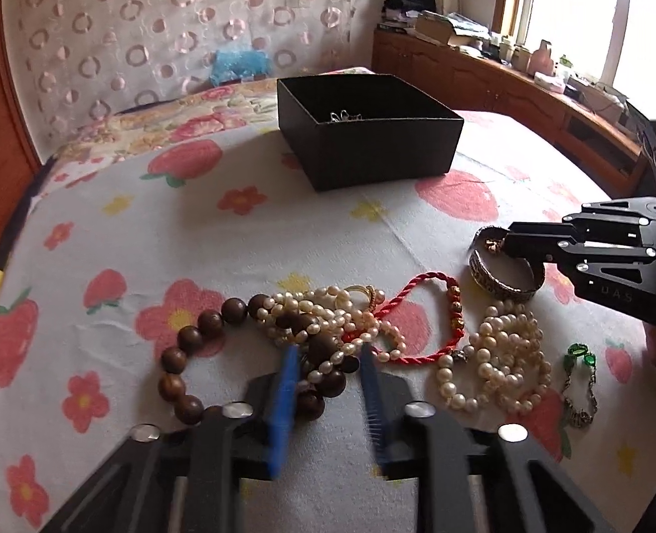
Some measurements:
Determine whether the strawberry-print cloth at pixel <139, 245> or the cluttered wooden cabinet at pixel <505, 79> is closer to the camera. the strawberry-print cloth
Tell me the distance between the camera and point <117, 129>. A rough figure will do. Write numbers in words. ninety-three centimetres
How far back from the lens is point <421, 132>? A rough figure will do. Write numbers in words. twenty-one centimetres
Between point <142, 72> and point <511, 97>, which is further from where the shot was taken? point <142, 72>
What's the z-distance of point <174, 134> from the camera? A rough figure will do. Write numbers in words. ninety-one centimetres
